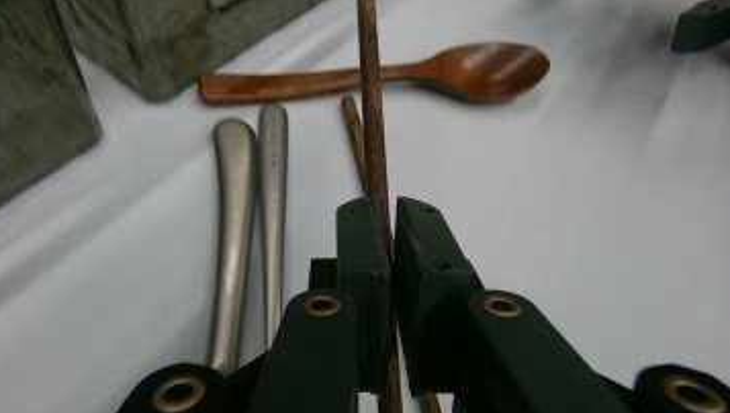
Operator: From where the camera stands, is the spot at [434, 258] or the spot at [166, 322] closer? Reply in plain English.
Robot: Looks like the spot at [434, 258].
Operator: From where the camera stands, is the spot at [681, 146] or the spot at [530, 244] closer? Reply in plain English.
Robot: Looks like the spot at [530, 244].
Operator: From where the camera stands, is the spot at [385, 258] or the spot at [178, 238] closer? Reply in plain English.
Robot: Looks like the spot at [385, 258].
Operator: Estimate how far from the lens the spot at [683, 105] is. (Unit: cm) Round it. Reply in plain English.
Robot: Roughly 28 centimetres.
